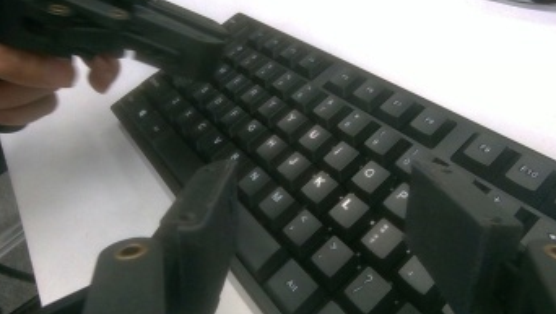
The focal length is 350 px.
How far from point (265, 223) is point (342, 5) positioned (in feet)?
0.689

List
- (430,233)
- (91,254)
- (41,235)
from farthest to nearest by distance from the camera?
1. (41,235)
2. (91,254)
3. (430,233)

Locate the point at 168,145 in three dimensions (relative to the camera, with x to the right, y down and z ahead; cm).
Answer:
(-6.6, -0.7, 21.7)

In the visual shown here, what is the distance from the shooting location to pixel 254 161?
0.633 feet

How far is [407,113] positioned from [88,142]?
23.1cm

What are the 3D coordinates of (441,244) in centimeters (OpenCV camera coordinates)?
(3.8, 2.0, 7.9)

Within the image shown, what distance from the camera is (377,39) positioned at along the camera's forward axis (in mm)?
253

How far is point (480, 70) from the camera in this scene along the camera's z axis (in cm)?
20.8

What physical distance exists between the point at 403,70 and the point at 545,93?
0.078 meters

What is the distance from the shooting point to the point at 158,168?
0.213m

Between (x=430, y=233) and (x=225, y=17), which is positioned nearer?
(x=430, y=233)

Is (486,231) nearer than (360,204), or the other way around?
(486,231)

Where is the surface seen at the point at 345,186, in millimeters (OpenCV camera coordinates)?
(32, 14, 165)

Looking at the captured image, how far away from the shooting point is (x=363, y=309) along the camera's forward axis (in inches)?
4.98

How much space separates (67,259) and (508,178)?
233mm

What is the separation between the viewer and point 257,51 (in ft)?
0.827

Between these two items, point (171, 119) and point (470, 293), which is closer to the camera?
point (470, 293)

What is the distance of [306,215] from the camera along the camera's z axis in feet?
0.515

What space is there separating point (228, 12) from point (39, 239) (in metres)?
0.245

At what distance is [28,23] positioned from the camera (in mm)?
153

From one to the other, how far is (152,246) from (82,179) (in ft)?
0.694

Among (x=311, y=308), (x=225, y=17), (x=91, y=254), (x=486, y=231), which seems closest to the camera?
(x=486, y=231)

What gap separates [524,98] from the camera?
187mm
